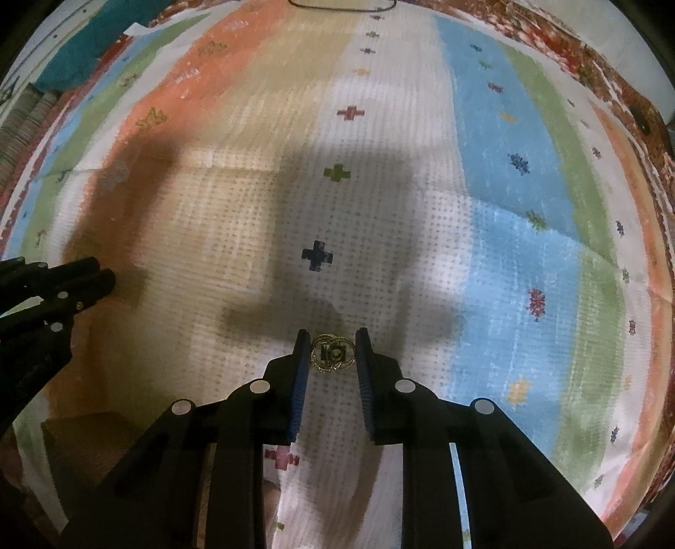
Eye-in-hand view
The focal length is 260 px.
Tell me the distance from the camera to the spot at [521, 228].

approximately 14.3 cm

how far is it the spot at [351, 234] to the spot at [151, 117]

approximately 23.0 cm

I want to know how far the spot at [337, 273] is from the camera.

approximately 13.8 cm

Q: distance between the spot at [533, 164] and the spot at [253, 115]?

approximately 23.5 cm

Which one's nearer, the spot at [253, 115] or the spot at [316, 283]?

the spot at [316, 283]

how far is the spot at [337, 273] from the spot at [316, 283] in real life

approximately 1.2 cm

